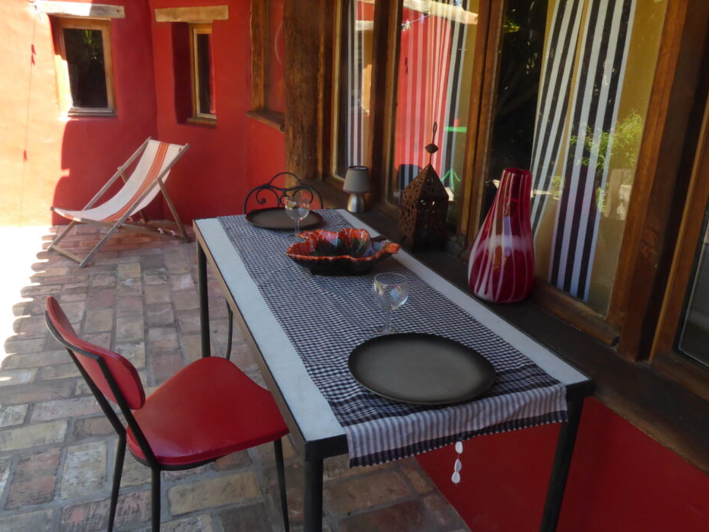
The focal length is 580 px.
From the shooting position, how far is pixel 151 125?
17.9 ft

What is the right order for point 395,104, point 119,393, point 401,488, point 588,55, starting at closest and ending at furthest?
point 119,393
point 588,55
point 401,488
point 395,104

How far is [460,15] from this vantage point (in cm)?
214

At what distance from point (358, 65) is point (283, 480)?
2164mm

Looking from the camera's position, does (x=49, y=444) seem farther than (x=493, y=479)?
Yes

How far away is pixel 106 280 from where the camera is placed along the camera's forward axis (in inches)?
157

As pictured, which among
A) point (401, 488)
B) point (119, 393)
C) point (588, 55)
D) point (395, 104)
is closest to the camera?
point (119, 393)

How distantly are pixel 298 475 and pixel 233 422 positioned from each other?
2.12 ft

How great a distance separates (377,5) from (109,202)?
122 inches

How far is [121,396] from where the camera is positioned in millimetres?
1340

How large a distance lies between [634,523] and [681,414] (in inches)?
11.4

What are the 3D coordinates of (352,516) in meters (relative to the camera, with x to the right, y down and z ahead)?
(-0.01, 0.87, 1.99)

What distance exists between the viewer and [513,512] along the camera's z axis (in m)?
1.71

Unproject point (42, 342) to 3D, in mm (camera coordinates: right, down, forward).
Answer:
(-1692, 412, 3086)

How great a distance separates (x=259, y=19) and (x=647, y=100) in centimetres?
357

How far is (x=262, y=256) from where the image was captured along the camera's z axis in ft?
6.64

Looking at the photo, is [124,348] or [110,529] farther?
[124,348]

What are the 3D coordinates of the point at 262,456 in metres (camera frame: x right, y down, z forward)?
(-0.37, 0.75, 2.27)

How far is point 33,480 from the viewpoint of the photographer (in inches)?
80.9

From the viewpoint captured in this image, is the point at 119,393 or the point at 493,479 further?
the point at 493,479

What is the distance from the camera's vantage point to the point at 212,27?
4.74 metres

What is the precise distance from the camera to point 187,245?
4.81 m

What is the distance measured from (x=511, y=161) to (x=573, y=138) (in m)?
0.26
